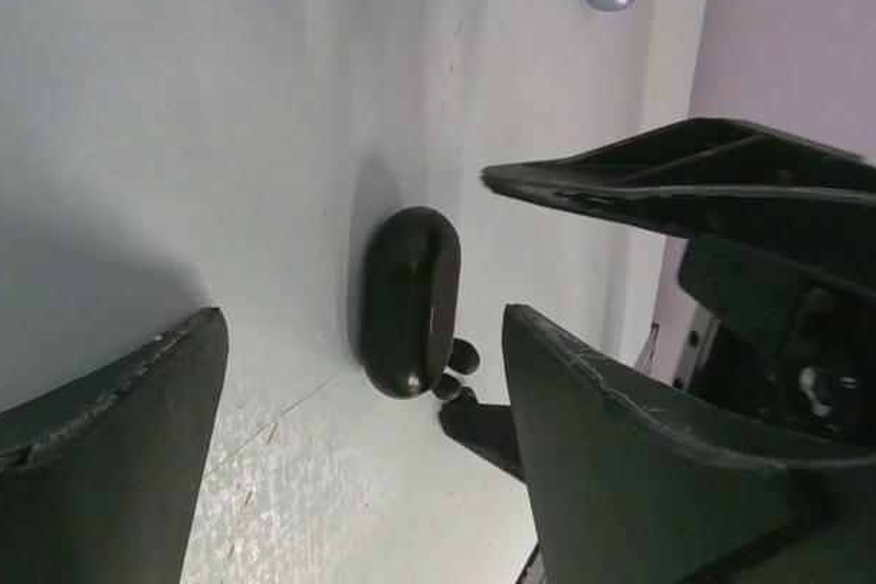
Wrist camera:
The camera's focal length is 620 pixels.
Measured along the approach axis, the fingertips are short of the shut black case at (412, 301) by 3.1 cm.
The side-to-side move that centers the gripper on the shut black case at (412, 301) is 1.6 cm to the right.
